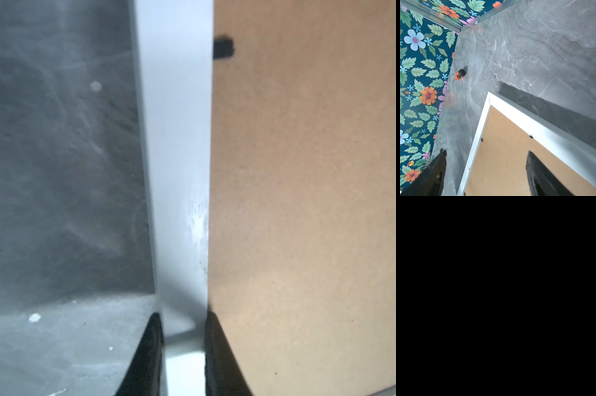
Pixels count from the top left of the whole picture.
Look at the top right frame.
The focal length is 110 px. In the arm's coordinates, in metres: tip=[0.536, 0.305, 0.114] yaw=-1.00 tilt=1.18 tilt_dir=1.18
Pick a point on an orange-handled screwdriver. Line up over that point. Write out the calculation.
Orange-handled screwdriver: pixel (459, 75)
Going straight down, the gripper lands at: (539, 152)
Gap right in the image: about -0.230 m
Gap up in the image: about 0.220 m
Image right, in the arm's axes = (cos(yaw), sin(yaw)) = (cos(-1.00), sin(-1.00)) = (0.540, -0.841)
Image up, in the arm's axes = (-sin(yaw), cos(yaw)) = (0.841, 0.540)
Move = gap right * image right + gap up * image up = -0.230 * (0.540, -0.841) + 0.220 * (0.841, 0.540) = (0.061, 0.312) m
New position = tip + move = (0.536, 0.305) + (0.061, 0.312) = (0.597, 0.617) m
Length of the move = sqrt(0.061^2 + 0.312^2) = 0.318 m
Already lined up (within 0.02 m)? 0.318 >= 0.02, so no
